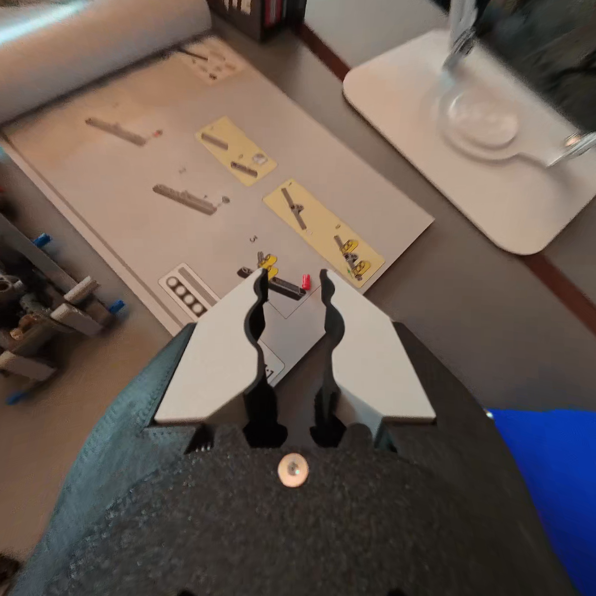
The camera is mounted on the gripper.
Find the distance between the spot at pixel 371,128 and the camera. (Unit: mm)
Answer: It's roughly 219 mm from the lens.
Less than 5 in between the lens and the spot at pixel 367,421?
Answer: yes
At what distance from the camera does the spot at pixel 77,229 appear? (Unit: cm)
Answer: 16.2 cm, roughly.
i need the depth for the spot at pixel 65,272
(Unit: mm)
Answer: About 149 mm from the camera.
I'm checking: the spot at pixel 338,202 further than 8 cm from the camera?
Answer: yes
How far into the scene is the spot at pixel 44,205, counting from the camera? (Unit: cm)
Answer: Roughly 16.6 cm.
